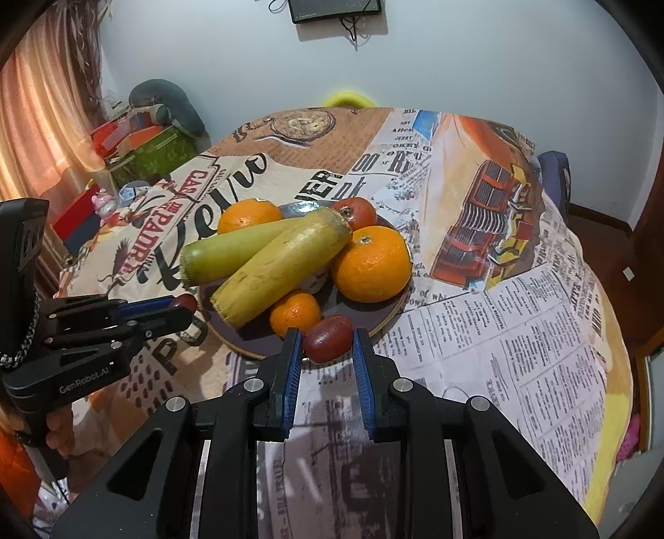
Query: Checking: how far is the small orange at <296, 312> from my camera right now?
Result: Approximately 17.2 cm.
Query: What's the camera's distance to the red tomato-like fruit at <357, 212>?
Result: Approximately 22.0 cm.
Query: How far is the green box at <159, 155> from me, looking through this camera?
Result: Approximately 112.4 cm.
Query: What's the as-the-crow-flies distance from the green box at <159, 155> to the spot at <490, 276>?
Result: Approximately 158.0 cm.
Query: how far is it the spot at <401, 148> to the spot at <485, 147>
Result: Approximately 14.6 cm.
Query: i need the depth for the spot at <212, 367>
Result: Approximately 18.4 cm.
